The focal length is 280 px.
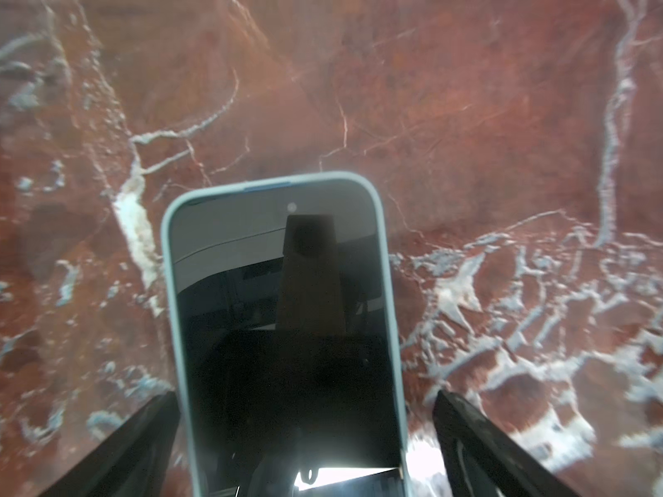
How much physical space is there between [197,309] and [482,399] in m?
0.11

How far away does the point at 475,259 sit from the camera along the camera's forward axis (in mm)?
109

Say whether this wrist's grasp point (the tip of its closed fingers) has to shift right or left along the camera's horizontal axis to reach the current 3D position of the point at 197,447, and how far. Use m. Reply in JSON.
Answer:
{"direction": "left", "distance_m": 0.037}

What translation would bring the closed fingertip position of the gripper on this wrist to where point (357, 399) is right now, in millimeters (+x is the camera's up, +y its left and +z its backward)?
(1, -18, -3)

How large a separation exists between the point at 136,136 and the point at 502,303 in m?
0.15

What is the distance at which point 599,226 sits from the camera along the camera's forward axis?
0.11m

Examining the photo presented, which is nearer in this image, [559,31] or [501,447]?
[501,447]

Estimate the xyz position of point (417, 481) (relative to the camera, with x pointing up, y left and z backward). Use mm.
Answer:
(-82, -31, -108)

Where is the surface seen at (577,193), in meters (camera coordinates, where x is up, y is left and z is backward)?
(0.019, -0.091, -0.113)

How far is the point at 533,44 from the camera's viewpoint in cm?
11.1

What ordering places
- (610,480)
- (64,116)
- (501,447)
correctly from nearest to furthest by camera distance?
(501,447) → (64,116) → (610,480)

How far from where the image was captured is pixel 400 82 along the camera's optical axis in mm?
106

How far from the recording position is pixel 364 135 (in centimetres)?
10.5

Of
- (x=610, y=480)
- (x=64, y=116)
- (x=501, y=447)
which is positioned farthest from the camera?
(x=610, y=480)

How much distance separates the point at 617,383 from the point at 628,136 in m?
0.09

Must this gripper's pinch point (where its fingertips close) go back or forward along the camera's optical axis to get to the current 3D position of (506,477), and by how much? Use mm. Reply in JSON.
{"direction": "back", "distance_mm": 27}

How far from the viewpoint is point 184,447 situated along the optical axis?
3.89 inches

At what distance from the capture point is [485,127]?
0.11 metres

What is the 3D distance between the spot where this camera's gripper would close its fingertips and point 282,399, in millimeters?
8

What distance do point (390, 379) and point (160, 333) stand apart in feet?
0.28

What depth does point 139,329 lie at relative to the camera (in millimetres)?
97

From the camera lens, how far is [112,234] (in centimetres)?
9.6

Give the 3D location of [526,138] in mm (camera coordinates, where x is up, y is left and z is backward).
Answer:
(39, -72, -111)

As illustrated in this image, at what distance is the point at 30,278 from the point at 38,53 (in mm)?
79

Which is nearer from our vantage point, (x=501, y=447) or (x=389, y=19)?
(x=501, y=447)

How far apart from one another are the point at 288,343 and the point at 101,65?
11.8 cm

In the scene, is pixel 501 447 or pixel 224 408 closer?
pixel 501 447
